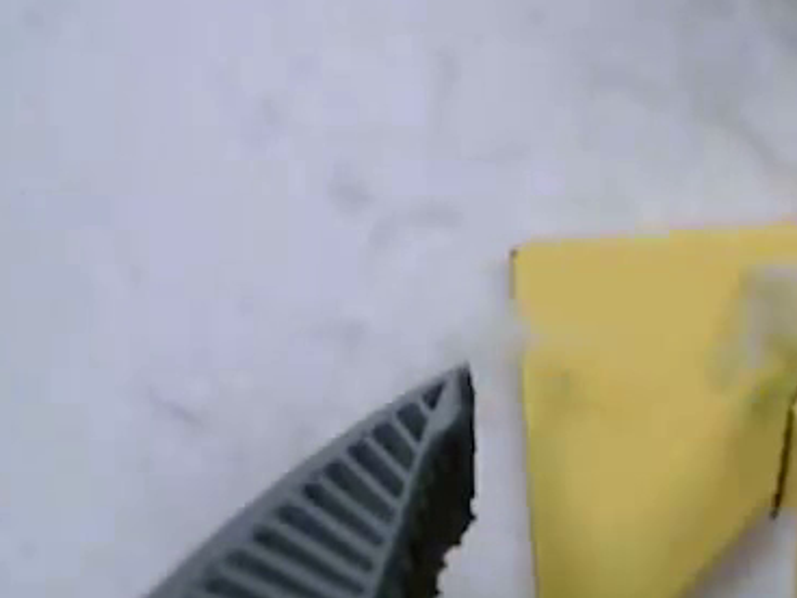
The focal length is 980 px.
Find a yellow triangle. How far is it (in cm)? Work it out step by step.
Position in the image: (648, 466)
Edges: (560, 244), (780, 452)
Size in pixels = √((780 − 560)² + (452 − 244)²) = 303 px
Physical size ≈ 4.2 cm
Distance = focal length × physical size ÷ size in pixels = 980 × 4.2 ÷ 303 = 13.6 cm
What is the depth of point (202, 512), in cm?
17.1
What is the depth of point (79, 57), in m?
0.178
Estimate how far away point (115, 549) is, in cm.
17.7
